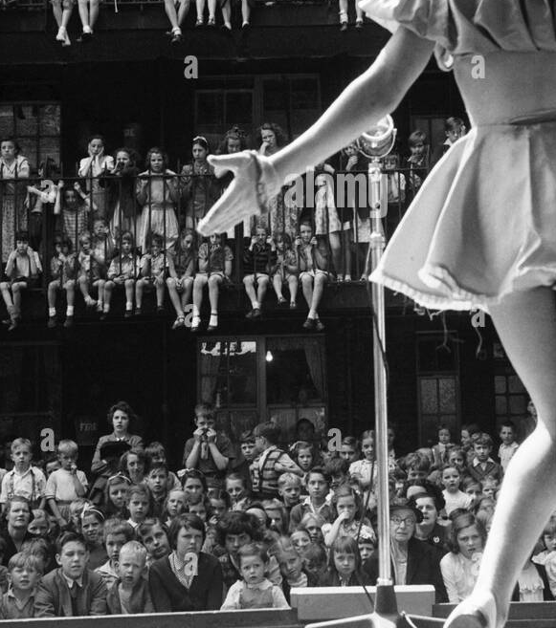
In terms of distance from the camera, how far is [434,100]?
14043 millimetres

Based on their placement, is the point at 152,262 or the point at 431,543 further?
the point at 152,262

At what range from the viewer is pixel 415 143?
11.5 meters

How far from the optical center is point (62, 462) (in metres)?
9.65

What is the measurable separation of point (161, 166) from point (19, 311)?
5.86 ft

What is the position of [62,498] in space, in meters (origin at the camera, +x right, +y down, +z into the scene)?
(-1.44, 1.23, 9.27)

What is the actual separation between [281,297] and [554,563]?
5953 mm

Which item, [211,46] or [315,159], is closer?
[315,159]

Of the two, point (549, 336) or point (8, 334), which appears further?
point (8, 334)

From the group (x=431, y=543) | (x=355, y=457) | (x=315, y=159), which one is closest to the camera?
(x=315, y=159)

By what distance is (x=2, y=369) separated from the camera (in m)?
13.9

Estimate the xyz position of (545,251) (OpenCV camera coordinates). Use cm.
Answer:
(42, -10, 211)

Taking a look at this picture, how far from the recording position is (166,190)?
12.1 m

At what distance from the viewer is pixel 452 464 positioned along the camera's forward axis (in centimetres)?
912

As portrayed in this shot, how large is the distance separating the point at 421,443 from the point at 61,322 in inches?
150

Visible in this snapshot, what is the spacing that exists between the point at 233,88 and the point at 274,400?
3.33 m

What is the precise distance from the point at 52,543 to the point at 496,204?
5.65 metres

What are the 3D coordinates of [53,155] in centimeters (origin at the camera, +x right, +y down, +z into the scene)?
(-234, -166, 1421)

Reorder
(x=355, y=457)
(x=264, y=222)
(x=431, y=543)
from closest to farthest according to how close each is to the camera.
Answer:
(x=431, y=543), (x=355, y=457), (x=264, y=222)

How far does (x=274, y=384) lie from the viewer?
13834 mm

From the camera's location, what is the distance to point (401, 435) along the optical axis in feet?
44.6

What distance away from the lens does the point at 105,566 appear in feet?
22.4

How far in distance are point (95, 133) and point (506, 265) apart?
1234cm
